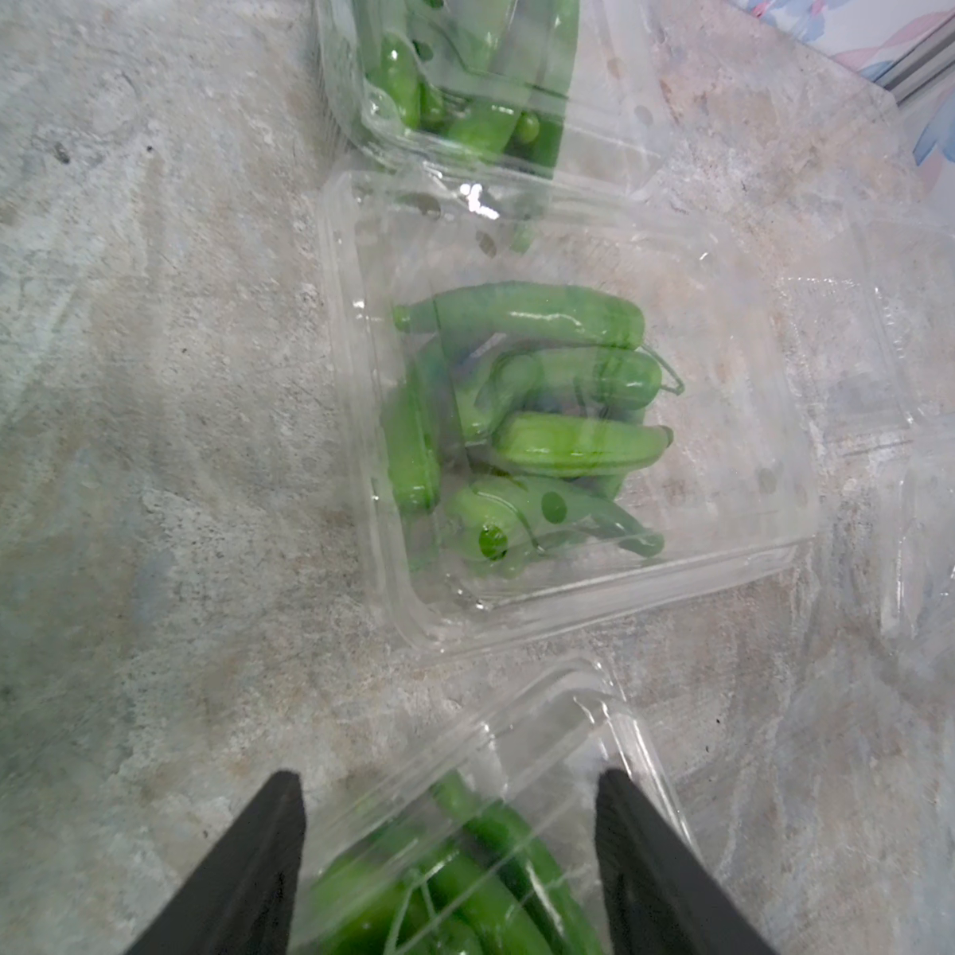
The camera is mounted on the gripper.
Starting at the gripper's fingertips, how far do you go along each camera axis (x right, y down, z forward) to get to the curved green pepper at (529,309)? Answer in inches as x, y, z. 1.1, -4.3, 3.8
